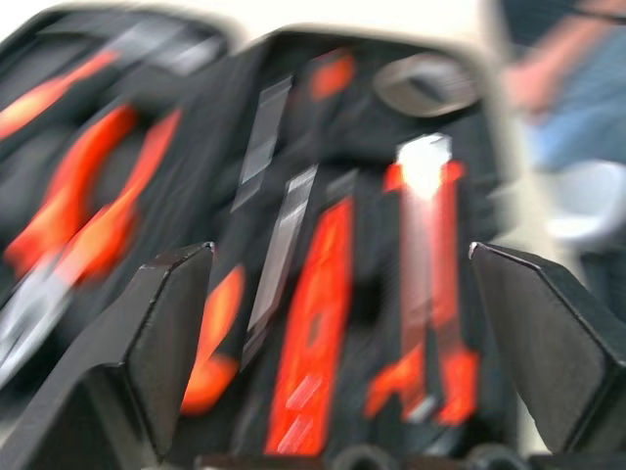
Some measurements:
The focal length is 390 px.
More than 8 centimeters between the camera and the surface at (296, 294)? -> yes
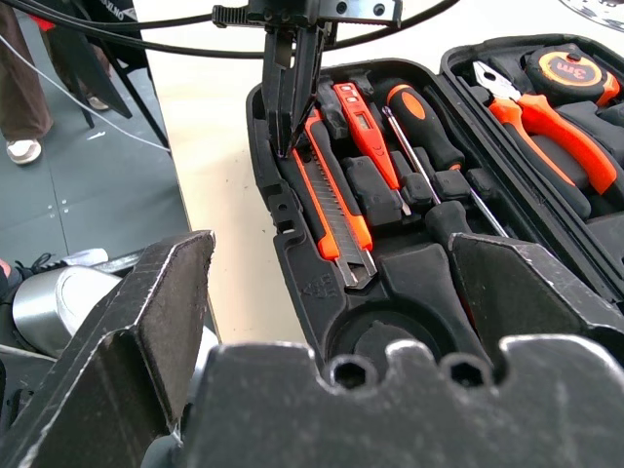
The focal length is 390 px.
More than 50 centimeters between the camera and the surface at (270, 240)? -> no
